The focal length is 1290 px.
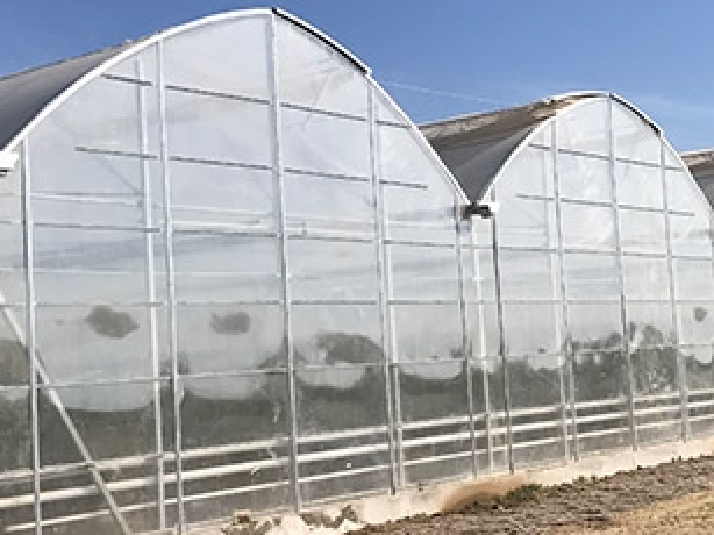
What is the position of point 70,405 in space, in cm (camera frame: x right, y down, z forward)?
(-294, 143, 1348)

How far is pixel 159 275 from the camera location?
14.7 meters

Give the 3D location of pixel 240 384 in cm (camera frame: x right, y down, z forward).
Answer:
(-137, 139, 1538)

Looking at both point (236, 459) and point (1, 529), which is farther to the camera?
point (236, 459)

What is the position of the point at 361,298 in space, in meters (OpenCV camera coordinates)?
(0.07, 0.42, 17.38)

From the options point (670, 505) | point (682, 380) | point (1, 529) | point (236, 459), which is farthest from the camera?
point (682, 380)

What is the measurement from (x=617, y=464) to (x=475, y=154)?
5.81 metres

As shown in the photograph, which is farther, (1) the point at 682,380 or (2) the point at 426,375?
(1) the point at 682,380

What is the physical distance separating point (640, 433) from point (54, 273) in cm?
1271

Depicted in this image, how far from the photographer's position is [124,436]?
45.8 feet

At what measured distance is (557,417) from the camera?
68.5ft

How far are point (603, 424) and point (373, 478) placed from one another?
6.23 metres

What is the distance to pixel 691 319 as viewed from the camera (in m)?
24.7

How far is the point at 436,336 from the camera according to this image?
734 inches

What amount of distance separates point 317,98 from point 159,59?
2.71 metres

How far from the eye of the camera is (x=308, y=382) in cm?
1632

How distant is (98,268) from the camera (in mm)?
14052

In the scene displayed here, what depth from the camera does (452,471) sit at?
1860 cm

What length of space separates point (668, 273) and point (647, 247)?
2.76ft

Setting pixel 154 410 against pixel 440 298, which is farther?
pixel 440 298

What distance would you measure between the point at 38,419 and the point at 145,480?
1.55 m

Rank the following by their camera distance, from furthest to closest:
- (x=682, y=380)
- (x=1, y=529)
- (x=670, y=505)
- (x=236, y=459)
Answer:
(x=682, y=380) > (x=670, y=505) > (x=236, y=459) > (x=1, y=529)

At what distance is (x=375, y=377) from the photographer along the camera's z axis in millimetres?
17428
